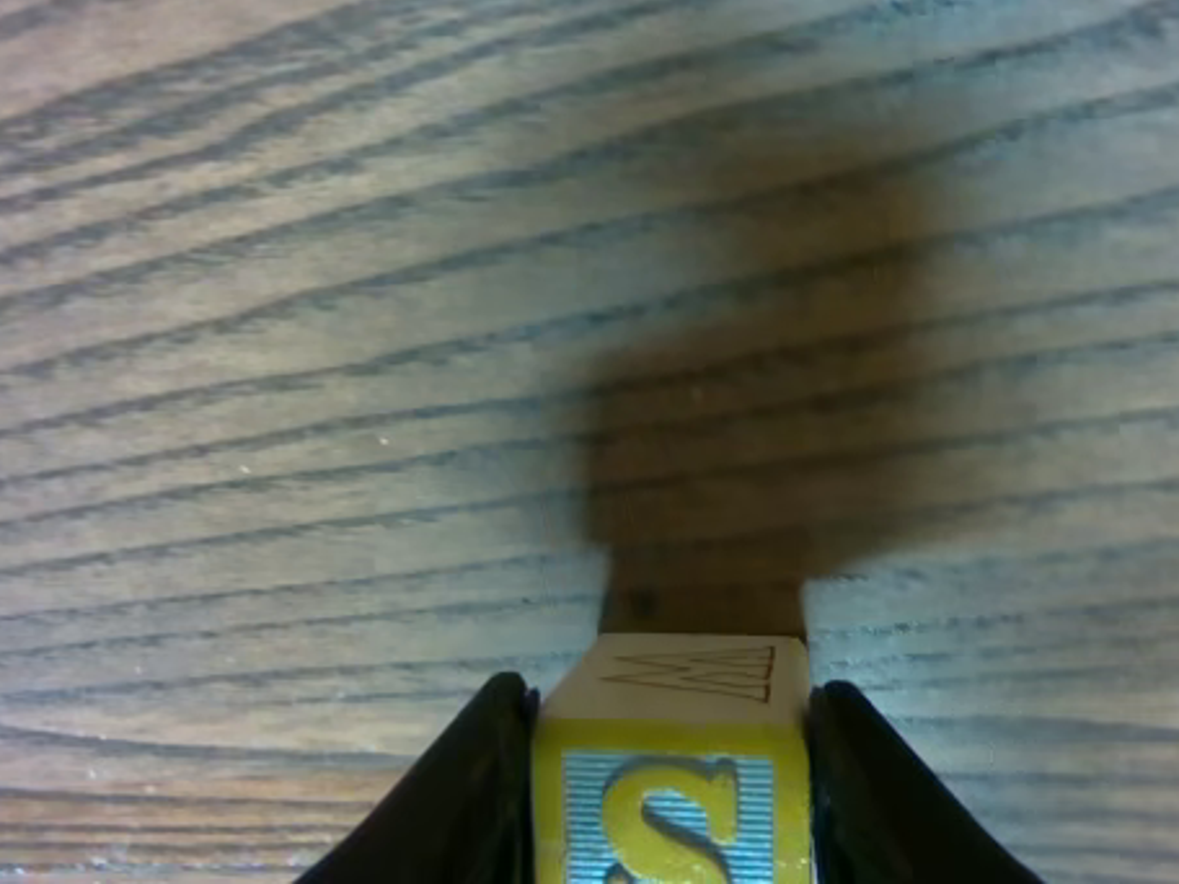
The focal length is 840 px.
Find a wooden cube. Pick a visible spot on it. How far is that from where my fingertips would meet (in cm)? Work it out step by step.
Where the fingertips would meet: pixel (696, 723), depth ≈ 9.5 cm
Wooden cube: pixel (668, 732), depth ≈ 7.7 cm
Forward = object depth - fingertip depth = 7.7 - 9.5 = -1.8 cm
Right of the fingertips ≈ -0.3 cm
Down from the fingertips ≈ -0.6 cm
Total distance = √(forward² + right² + down²) = √((-1.8)² + (-0.3)² + (-0.6)²) = 1.9 cm
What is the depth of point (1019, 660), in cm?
11.5
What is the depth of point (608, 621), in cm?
12.1
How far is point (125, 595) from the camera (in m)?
0.130
